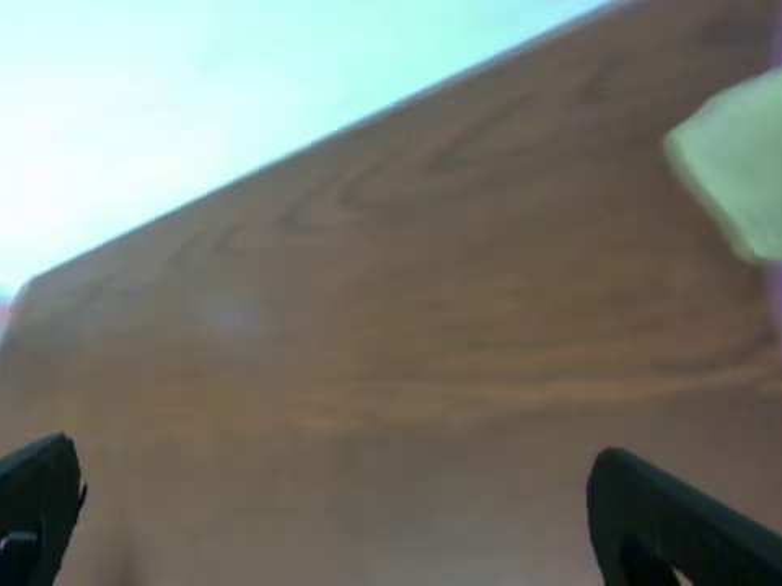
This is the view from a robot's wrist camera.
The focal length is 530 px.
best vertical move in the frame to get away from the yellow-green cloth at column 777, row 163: down
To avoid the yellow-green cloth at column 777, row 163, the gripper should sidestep left.
